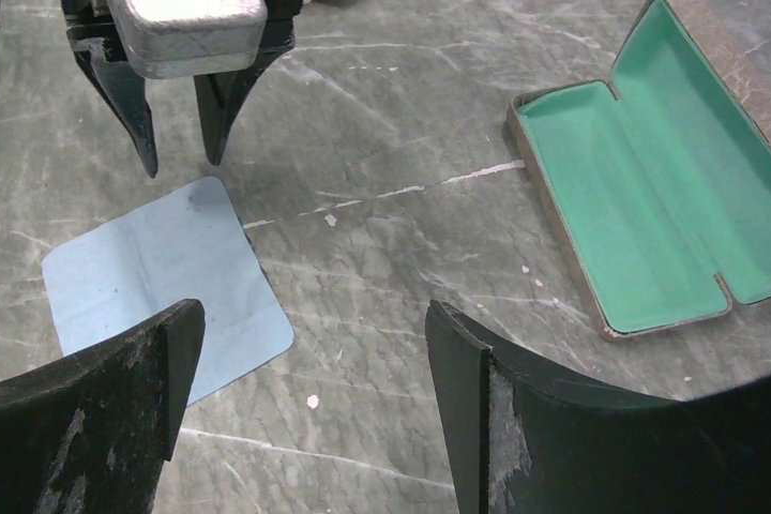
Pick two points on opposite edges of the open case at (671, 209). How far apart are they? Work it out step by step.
Actual span ≈ 16.0 cm
Edge pixels: (611, 68), (717, 315)
Span in the image = √((717 - 611)² + (315 - 68)²) = 269 px
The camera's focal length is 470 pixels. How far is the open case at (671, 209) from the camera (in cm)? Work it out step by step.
Depth = focal length · actual span / span in the image = 470 · 16.0 / 269 = 28.0 cm
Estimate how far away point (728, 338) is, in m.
0.248
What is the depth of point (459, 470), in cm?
11.1
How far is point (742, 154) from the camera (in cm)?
21.3
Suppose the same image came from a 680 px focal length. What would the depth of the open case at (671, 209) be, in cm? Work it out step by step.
Depth = focal length · actual span / span in the image = 680 · 16.0 / 269 = 40.4 cm
